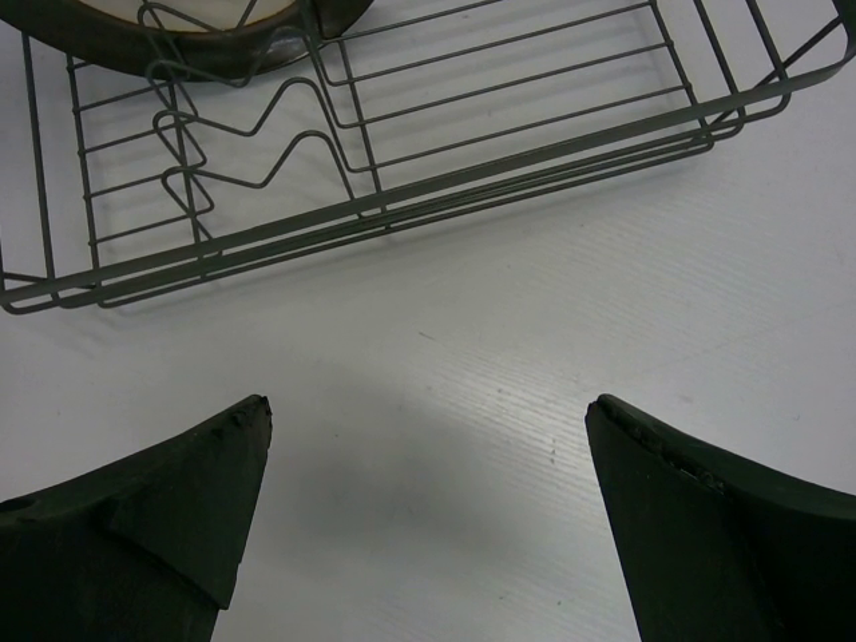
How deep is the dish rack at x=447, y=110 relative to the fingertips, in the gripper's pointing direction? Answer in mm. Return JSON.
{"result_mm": 236}
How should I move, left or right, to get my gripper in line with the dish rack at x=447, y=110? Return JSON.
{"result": "right"}
